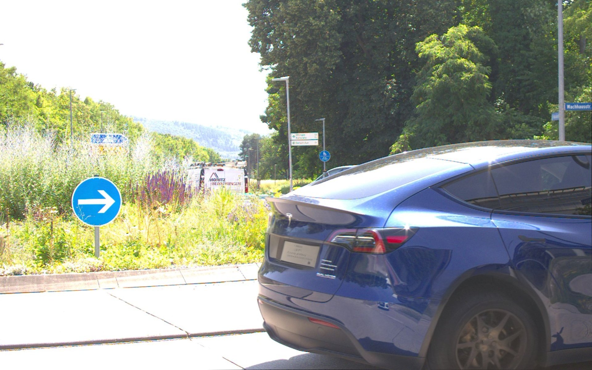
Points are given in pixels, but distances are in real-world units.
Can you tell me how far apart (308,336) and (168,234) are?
7972mm

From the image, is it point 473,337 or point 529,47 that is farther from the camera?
point 529,47

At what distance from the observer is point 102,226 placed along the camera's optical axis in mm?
12734

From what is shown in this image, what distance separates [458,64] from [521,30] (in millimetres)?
8124

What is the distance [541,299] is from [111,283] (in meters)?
6.03

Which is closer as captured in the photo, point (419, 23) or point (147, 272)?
point (147, 272)

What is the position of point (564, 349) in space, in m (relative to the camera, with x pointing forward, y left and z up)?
(6.62, -1.69, -1.05)

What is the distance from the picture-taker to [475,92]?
50.9 m

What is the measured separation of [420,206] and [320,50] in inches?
2014

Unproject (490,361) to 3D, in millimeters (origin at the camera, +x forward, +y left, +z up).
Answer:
(6348, -1182, -1077)

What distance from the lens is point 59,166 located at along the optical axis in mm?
15881

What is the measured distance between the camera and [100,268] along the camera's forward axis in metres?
12.2

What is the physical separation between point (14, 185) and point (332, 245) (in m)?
10.5

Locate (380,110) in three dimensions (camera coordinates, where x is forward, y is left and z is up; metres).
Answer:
(59.19, -4.84, 3.96)

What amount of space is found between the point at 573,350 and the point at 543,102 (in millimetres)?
52429

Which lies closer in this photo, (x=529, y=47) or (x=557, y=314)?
(x=557, y=314)

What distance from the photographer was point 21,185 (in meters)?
15.7

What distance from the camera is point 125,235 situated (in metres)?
14.4

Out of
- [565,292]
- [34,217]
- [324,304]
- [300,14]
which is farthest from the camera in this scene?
[300,14]

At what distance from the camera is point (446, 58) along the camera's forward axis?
174 feet

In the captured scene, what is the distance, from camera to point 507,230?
21.5ft

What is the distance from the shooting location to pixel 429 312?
6.20 metres

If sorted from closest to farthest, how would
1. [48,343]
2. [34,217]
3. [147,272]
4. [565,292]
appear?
[565,292] → [48,343] → [147,272] → [34,217]
